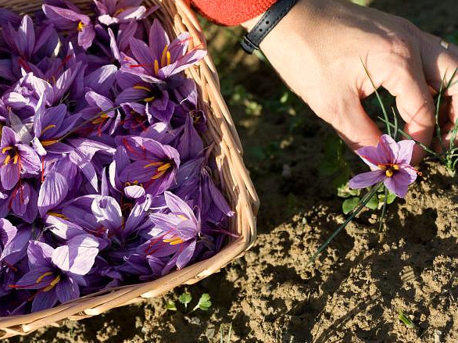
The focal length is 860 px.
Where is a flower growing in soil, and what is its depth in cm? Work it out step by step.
Position in the image: (387, 166)
Endpoints: (348, 181), (412, 155)
Apparent span = sqrt((412 - 348)^2 + (181 - 155)^2) = 69 px
Actual span: about 4.0 cm
Depth = focal length * actual span / apparent span = 860 * 4.0 / 69 = 49.9 cm
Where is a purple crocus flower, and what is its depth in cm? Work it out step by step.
Position in the image: (58, 270)
Endpoints: (32, 299), (94, 238)
Apparent span = sqrt((94 - 32)^2 + (299 - 238)^2) = 87 px
Actual span: about 4.9 cm
Depth = focal length * actual span / apparent span = 860 * 4.9 / 87 = 48.4 cm
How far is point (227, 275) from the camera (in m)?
0.553
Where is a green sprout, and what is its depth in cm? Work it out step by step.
Position in the image: (187, 300)
Endpoints: (165, 304), (211, 301)
Apparent span = sqrt((211 - 165)^2 + (304 - 301)^2) = 46 px
Actual span: about 2.9 cm
Depth = focal length * actual span / apparent span = 860 * 2.9 / 46 = 54.2 cm
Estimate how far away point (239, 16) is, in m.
0.534
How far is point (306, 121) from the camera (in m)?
0.620
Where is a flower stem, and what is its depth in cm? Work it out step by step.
Position in the image: (348, 219)
Endpoints: (309, 262), (381, 182)
Apparent span = sqrt((381 - 309)^2 + (262 - 182)^2) = 108 px
Actual span: about 6.5 cm
Depth = focal length * actual span / apparent span = 860 * 6.5 / 108 = 51.8 cm
